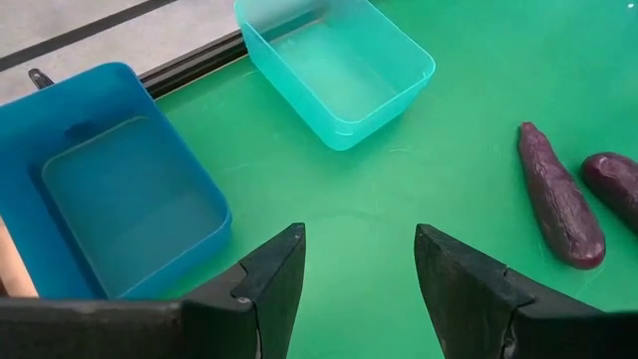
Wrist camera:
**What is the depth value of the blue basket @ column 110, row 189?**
0.287m

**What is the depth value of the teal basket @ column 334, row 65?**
0.376m

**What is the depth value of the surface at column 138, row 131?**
0.312m

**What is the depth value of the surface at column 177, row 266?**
0.241m

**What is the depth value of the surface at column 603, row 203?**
0.343m

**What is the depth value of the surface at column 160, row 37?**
1.214m

